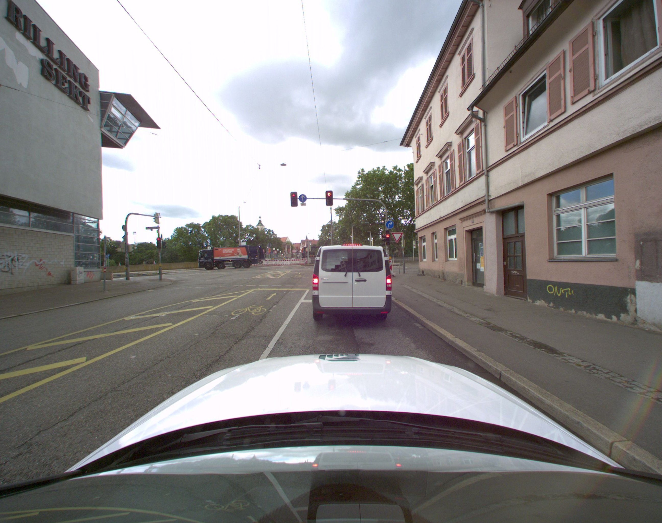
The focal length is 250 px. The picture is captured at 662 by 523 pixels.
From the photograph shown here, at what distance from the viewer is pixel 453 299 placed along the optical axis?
853 cm

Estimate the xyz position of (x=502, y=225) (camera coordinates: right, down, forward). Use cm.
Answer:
(606, -125, 898)

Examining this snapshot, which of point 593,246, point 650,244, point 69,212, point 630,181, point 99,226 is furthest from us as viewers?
point 99,226

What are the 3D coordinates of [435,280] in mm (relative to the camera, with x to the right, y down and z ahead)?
(5723, 1133, 14207)

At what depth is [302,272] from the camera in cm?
2268

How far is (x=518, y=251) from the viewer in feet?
27.5

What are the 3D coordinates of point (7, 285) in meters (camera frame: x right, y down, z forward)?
(-16.77, 1.29, 12.66)

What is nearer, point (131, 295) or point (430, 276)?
point (131, 295)

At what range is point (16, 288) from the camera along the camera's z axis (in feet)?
43.0

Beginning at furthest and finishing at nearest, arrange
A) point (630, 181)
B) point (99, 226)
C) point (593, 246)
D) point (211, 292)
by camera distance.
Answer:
point (99, 226)
point (211, 292)
point (593, 246)
point (630, 181)

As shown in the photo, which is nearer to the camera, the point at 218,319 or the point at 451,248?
the point at 218,319

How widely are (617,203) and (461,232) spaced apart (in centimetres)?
660

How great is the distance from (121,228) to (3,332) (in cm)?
1888

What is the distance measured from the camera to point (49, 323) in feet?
21.1

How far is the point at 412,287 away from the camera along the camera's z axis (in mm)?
11785

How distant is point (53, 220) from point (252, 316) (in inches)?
706

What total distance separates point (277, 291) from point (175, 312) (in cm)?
443

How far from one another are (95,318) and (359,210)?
3759 cm

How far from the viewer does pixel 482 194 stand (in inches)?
386

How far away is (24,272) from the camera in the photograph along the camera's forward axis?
44.5 feet

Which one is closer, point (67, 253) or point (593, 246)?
point (593, 246)

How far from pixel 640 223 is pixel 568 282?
195cm

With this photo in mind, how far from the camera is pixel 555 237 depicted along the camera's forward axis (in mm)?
6827
